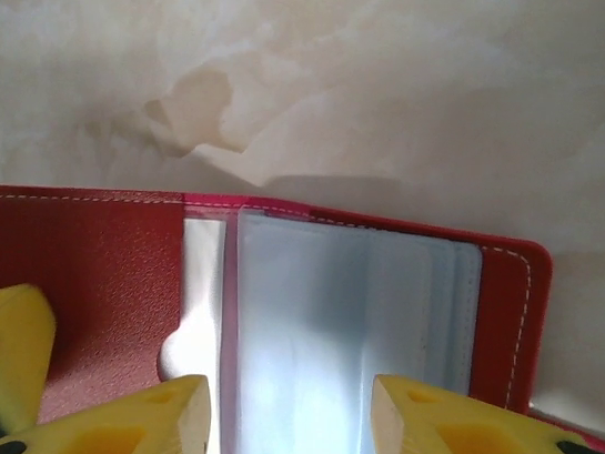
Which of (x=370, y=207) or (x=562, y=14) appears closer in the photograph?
(x=562, y=14)

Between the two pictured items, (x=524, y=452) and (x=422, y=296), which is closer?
(x=524, y=452)

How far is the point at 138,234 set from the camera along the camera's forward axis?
0.401 ft

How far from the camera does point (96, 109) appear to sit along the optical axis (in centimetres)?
16.6

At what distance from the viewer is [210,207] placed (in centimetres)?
12.4

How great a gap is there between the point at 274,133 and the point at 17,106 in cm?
14.4

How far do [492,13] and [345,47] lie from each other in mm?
34

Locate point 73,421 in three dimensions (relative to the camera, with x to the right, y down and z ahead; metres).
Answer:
(-0.037, 0.032, 0.069)

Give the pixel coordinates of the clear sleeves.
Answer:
(355,338)

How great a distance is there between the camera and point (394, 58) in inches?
4.15

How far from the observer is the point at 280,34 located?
0.120 meters

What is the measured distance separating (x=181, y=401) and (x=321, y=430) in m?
0.054

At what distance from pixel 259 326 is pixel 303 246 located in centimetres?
2.7

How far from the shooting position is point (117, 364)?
0.128 m

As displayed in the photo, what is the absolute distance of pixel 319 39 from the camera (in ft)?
0.376

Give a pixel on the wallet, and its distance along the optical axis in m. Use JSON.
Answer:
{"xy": [89, 282], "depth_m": 0.124}

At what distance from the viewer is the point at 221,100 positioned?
13.4 cm

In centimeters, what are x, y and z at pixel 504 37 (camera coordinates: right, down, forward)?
(4.3, -4.0, 9.3)
